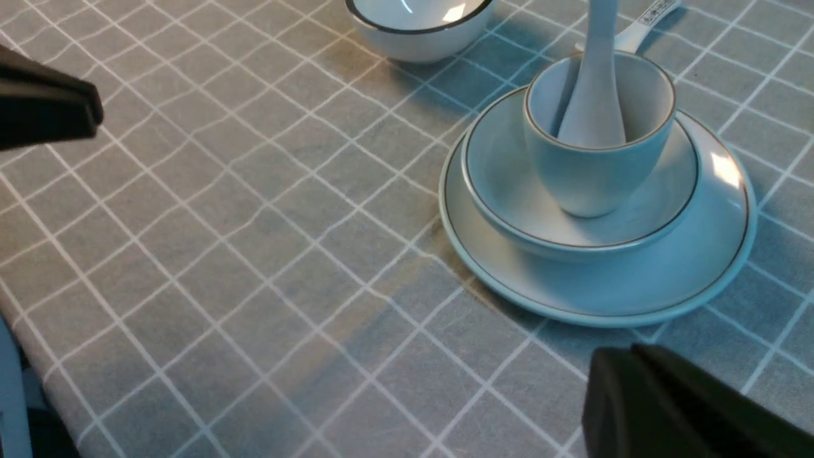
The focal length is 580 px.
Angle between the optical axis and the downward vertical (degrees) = 36
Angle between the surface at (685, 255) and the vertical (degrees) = 79
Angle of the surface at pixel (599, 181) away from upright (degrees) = 9
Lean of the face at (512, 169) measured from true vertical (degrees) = 54
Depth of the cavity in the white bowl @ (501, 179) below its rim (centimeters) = 4
